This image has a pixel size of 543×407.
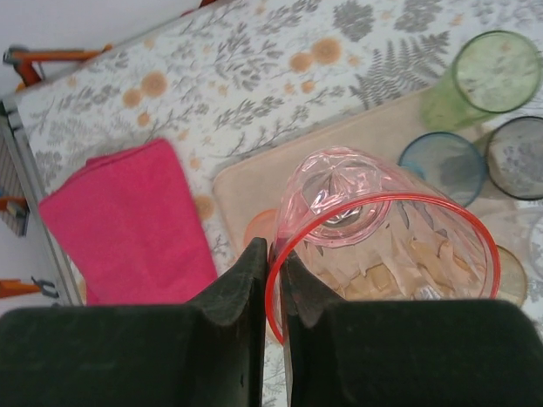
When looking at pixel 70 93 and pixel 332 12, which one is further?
pixel 70 93

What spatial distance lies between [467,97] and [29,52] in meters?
0.586

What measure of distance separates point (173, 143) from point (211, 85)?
4.09 inches

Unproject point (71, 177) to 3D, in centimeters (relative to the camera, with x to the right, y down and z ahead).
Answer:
(-28.7, -3.7, 48.3)

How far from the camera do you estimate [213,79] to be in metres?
0.510

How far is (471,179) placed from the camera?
1.107ft

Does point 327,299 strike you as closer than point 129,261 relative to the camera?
Yes

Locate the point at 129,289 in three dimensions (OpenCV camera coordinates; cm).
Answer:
(-19.4, 11.7, 46.1)

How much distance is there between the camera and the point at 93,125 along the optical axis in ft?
1.732

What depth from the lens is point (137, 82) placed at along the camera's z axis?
0.522m

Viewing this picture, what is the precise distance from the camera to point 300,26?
49.9 cm

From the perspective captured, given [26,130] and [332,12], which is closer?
[332,12]

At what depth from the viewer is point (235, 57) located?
1.666ft

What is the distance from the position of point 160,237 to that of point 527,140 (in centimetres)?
44.4

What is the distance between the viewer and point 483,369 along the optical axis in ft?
0.099

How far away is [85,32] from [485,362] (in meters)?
0.615

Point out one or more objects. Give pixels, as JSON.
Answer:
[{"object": "pink faceted tumbler", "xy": [377, 247]}]

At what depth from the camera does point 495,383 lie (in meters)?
0.030
